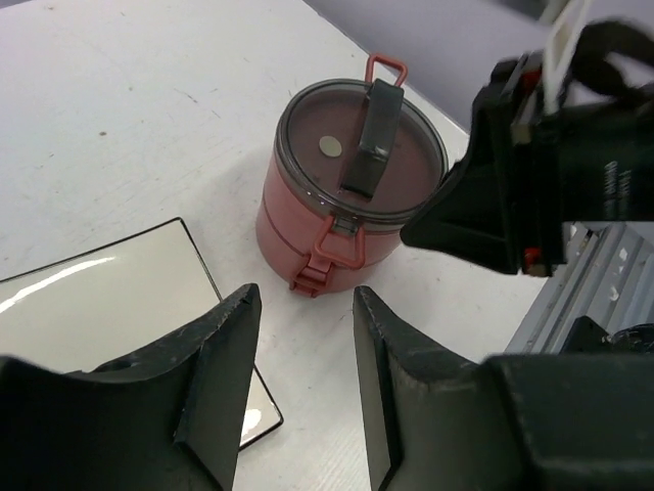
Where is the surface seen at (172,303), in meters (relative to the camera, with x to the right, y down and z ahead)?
(-0.138, 0.050, 0.374)

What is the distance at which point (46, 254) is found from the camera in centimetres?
36.7

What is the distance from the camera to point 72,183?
1.320 feet

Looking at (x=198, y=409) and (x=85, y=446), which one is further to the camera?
(x=198, y=409)

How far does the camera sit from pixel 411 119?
13.54 inches

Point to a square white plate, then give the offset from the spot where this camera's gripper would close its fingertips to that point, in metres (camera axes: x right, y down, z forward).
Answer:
[101,307], offset (-0.190, 0.035, 0.208)

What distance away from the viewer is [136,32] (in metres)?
0.514

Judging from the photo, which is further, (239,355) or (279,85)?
(279,85)

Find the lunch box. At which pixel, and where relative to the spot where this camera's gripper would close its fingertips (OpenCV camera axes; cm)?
(353, 195), offset (3.0, -5.6, 14.3)

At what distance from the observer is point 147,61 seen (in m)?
0.497

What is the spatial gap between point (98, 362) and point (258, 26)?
0.495 meters

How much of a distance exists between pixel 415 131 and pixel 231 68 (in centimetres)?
30.5

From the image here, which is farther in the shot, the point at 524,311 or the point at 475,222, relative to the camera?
the point at 524,311

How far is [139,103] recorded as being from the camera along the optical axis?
466mm

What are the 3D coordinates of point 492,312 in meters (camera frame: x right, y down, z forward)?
(0.199, 0.073, 0.461)

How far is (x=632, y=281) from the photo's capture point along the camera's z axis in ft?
1.765

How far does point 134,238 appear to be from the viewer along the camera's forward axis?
380 mm

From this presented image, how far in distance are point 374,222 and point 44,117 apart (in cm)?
38.2

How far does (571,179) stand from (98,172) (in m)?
0.420
